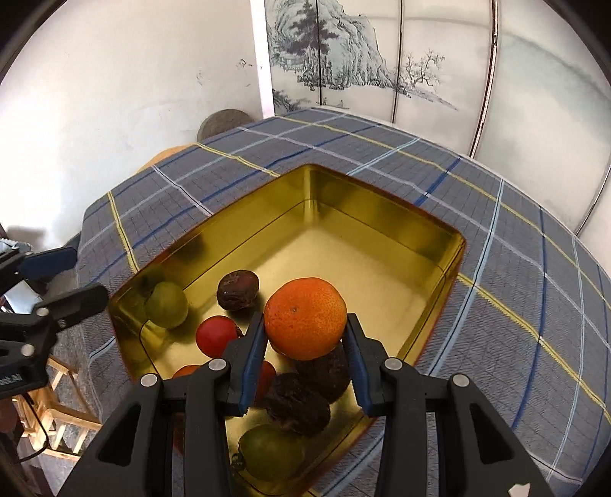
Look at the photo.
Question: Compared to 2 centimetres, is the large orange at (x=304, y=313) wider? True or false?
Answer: true

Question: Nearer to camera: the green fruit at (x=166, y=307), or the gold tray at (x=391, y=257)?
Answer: the green fruit

